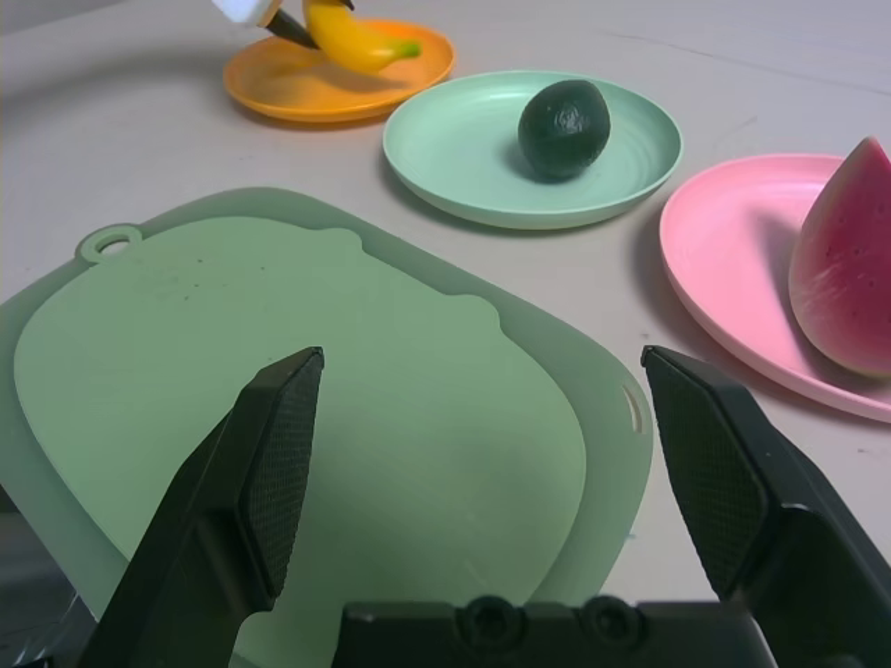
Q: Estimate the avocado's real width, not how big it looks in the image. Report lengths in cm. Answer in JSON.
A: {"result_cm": 5.6}
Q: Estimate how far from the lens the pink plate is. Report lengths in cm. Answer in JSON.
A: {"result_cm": 31.3}
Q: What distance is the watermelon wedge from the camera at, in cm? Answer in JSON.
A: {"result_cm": 23.1}
